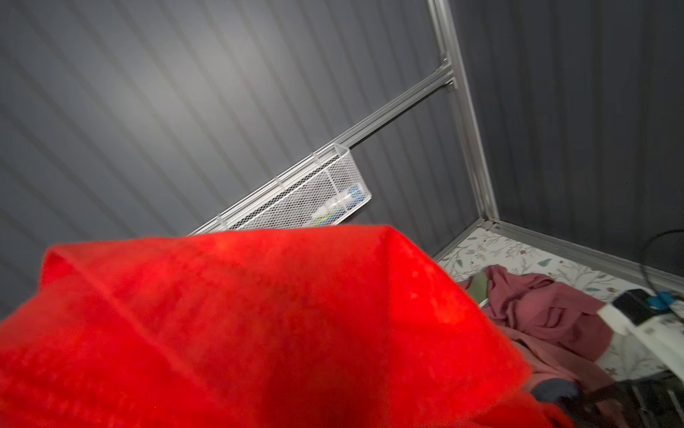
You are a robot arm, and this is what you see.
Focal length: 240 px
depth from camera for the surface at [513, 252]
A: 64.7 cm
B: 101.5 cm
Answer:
A
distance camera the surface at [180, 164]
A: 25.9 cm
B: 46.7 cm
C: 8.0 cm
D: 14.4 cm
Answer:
B
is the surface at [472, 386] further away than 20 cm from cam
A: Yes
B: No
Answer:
B
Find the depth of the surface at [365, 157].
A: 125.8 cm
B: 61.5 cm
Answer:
B
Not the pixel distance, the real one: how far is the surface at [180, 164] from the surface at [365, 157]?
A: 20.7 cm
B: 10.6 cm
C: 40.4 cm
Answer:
C
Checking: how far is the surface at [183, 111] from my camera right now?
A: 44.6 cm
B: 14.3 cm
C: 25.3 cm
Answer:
A
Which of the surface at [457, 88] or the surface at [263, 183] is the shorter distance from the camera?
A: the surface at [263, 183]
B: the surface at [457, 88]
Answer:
A
